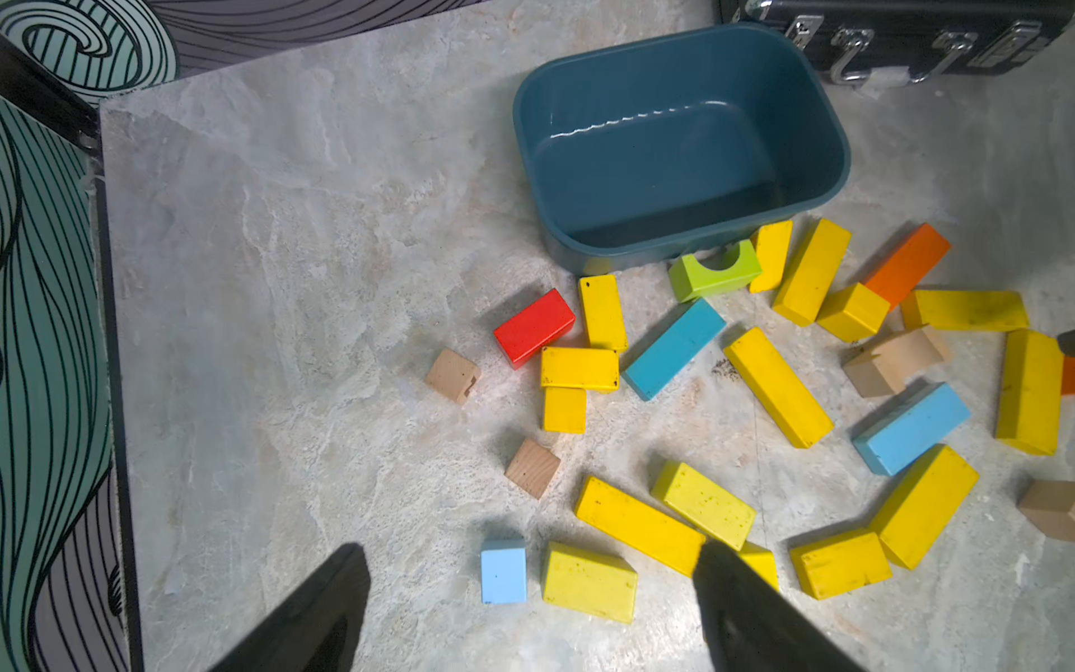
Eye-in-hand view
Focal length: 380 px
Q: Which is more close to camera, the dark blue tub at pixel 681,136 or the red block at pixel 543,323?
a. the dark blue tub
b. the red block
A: b.
